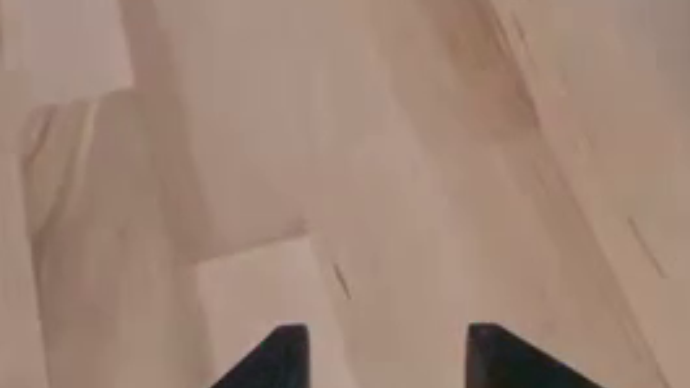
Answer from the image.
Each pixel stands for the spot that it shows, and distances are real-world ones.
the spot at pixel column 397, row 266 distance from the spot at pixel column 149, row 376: 8.8 cm
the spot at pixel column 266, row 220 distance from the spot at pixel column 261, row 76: 6.3 cm
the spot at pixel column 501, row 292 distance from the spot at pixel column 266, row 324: 7.7 cm
